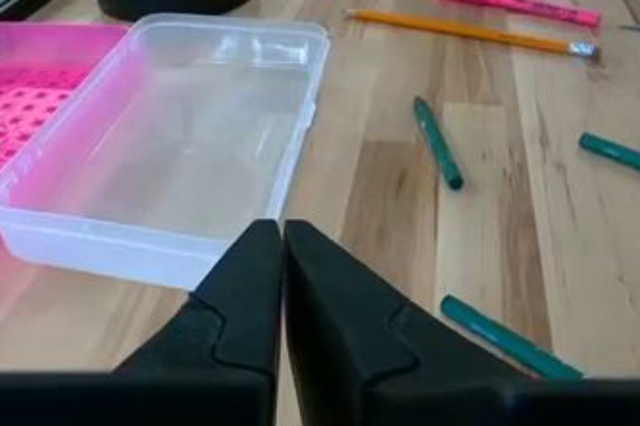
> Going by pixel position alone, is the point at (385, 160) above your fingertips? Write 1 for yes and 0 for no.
1
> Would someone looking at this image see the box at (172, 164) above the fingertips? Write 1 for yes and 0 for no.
1
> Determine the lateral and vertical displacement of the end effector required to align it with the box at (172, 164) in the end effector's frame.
left 4.4 centimetres, down 7.5 centimetres
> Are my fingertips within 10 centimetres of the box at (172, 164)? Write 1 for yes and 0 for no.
0
